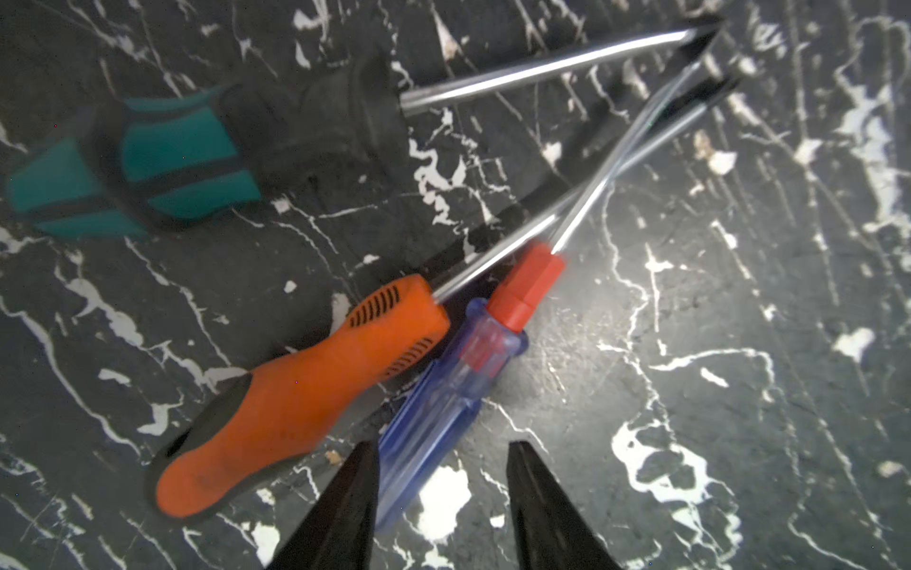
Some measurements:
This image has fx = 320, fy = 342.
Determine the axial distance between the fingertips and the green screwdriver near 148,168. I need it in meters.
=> 0.011 m.
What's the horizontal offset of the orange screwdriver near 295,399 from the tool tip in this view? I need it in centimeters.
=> Left: 4.1 cm.
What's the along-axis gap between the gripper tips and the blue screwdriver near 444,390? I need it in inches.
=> 0.3 in.
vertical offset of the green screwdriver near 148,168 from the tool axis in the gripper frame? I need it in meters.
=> Up: 0.077 m.
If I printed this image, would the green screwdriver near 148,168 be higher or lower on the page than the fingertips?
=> Higher.
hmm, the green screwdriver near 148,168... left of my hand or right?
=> Left.
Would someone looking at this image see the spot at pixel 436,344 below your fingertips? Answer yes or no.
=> No.
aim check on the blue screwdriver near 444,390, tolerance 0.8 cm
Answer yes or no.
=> No.
